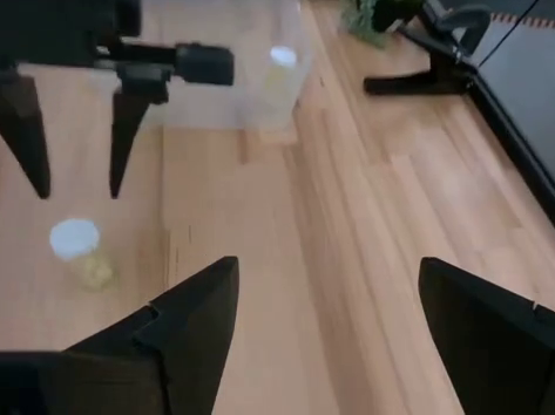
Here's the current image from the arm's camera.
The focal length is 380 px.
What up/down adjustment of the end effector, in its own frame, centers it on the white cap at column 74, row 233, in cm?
down: 4.2 cm
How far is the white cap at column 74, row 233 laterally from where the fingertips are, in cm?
left: 14.9 cm
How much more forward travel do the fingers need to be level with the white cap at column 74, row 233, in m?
0.117 m
